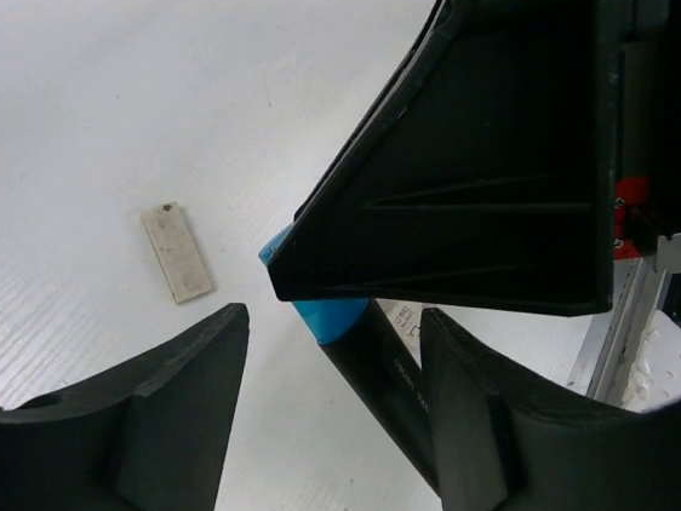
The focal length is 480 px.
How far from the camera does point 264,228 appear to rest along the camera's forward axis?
0.943ft

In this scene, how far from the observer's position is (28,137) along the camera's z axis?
9.98 inches

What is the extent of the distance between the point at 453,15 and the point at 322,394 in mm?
231

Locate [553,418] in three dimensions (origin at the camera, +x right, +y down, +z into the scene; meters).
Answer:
(0.028, 0.021, 0.061)

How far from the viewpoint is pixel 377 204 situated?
0.350 ft

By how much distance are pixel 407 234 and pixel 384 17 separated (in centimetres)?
31.4

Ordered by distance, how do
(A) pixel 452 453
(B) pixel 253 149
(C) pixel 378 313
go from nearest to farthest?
(A) pixel 452 453
(C) pixel 378 313
(B) pixel 253 149

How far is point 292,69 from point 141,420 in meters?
0.29

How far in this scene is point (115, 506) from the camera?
0.223 ft

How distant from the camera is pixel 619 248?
100mm

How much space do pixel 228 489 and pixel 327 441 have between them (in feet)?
0.19

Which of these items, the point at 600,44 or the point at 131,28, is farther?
the point at 131,28

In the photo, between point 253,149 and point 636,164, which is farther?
point 253,149

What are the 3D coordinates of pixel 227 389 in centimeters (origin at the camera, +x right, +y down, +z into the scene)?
(-3.0, 3.5, 12.4)

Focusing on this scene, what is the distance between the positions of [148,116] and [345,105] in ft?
0.42

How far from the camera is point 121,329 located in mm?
246

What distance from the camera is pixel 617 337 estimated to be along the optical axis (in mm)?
374

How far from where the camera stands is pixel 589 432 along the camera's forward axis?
0.04 meters

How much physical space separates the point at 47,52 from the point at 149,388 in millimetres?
267

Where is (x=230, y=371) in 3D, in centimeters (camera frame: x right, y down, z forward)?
(-2.9, 3.1, 12.7)

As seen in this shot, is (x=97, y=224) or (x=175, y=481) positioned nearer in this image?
(x=175, y=481)

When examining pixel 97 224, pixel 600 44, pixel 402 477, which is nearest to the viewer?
pixel 600 44

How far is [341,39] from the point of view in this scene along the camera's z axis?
0.34 meters
